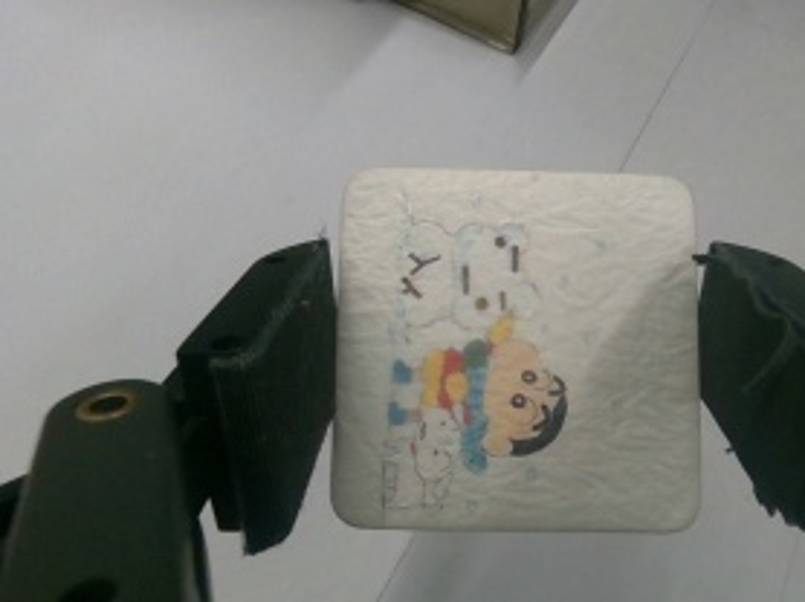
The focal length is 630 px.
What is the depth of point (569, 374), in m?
0.091
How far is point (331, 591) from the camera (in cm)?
15.8
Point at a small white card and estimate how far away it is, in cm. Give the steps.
Location: (519, 415)
Edges: (341, 348), (697, 352)
Size in pixels = √((697 - 341)² + (352 - 348)²) = 356 px
Actual size ≈ 5.3 cm
Depth = focal length · actual size / size in pixels = 630 · 5.3 / 356 = 9.4 cm
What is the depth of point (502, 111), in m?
0.241
